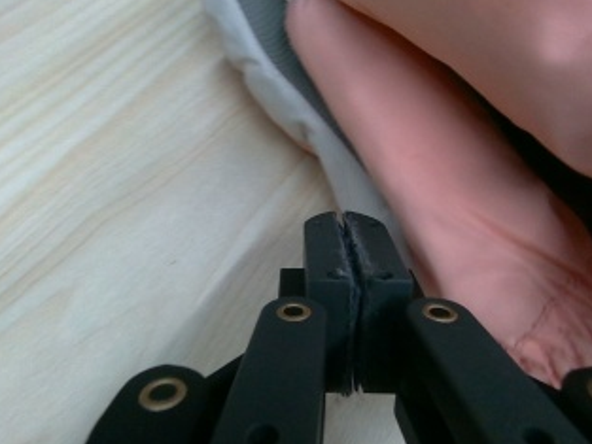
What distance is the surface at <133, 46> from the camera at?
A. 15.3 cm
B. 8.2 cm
A.
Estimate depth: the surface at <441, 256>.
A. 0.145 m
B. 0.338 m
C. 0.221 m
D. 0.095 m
D.
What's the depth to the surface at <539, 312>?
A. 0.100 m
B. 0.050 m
A.
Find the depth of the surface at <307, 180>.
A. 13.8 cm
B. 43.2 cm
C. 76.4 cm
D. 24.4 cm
A.
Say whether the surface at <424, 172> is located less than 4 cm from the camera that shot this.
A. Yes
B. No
B.
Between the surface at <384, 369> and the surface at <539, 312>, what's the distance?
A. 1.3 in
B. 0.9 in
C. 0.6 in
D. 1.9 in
D.
